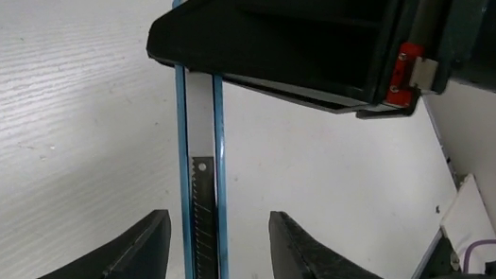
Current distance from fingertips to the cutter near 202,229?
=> 8 millimeters
